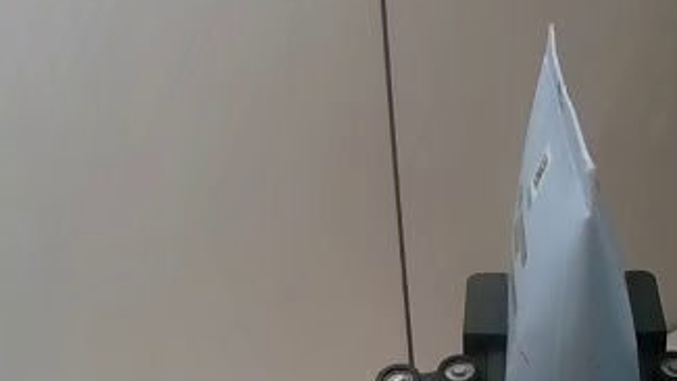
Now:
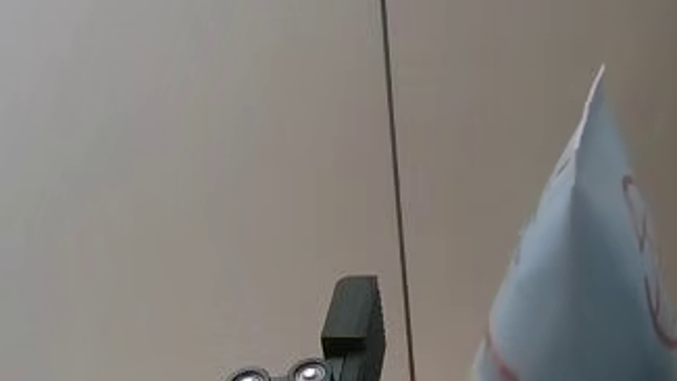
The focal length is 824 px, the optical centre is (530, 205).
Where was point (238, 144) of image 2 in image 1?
[238, 144]
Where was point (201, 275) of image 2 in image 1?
[200, 275]
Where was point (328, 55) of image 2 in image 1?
[327, 54]
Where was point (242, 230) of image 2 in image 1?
[242, 229]
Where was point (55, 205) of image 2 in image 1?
[54, 204]
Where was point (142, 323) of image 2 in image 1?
[142, 323]
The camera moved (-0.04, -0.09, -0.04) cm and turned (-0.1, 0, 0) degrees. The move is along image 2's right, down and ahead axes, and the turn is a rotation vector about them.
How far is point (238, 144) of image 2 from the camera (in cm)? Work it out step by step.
In image 1: (238, 144)
Lens distortion: small
Corrected for the turn = (238, 144) rotated by (0.1, 0, 0) degrees = (238, 143)
Shift in y = 143 - 144 = -1 px, too small to triangulate
Depth ≈ 52.2 cm
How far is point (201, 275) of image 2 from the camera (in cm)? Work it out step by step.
In image 1: (200, 275)
Lens distortion: small
Corrected for the turn = (200, 275) rotated by (0.1, 0, 0) degrees = (200, 274)
Shift in x = 200 - 201 = -1 px, too small to triangulate
Depth ≈ 52.9 cm
